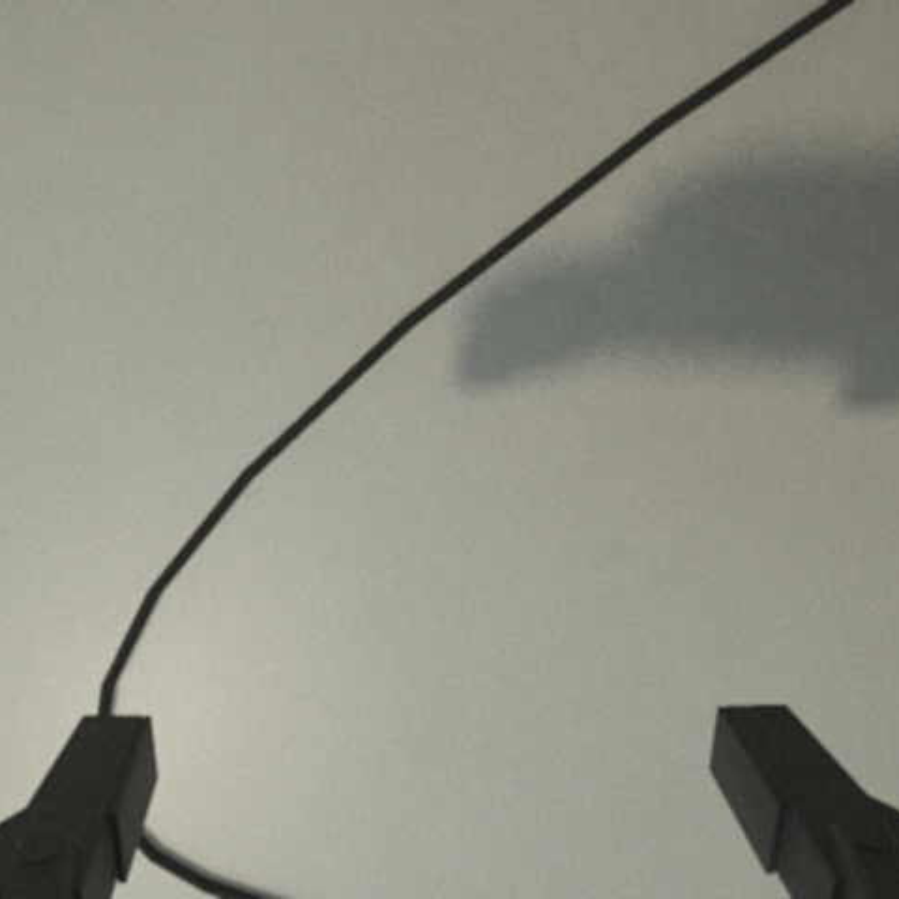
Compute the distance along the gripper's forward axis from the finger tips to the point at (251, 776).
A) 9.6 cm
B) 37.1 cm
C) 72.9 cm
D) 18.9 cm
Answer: A
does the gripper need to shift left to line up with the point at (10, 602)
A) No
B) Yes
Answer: B
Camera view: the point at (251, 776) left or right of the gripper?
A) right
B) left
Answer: B
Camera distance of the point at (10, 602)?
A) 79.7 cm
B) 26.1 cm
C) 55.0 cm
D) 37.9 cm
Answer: B
